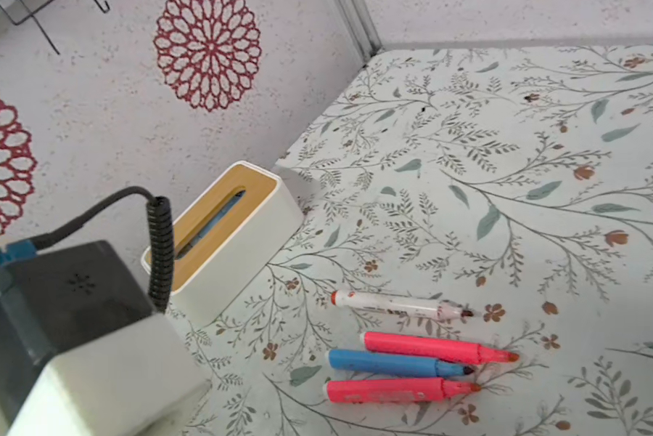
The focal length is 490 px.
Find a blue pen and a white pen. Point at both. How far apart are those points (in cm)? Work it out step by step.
Blue pen: at (345, 360), depth ≈ 41.0 cm
White pen: at (441, 311), depth ≈ 39.4 cm
Difference across the image ≈ 8.7 cm
Depth difference = 41.0 - 39.4 = 1.6 cm
Straight-line distance = √(difference across the image² + depth difference²) = √(8.7² + 1.6²) = 8.8 cm
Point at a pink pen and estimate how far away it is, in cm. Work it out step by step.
Location: (397, 344)
Edges: (364, 340), (518, 359)
Size in pixels = √((518 - 364)² + (359 - 340)²) = 155 px
Physical size ≈ 11.6 cm
Distance from the camera = focal length · physical size / size in pixels = 490 · 11.6 / 155 = 36.7 cm
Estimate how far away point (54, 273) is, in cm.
10.9
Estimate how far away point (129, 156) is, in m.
0.68
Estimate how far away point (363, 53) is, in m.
0.85
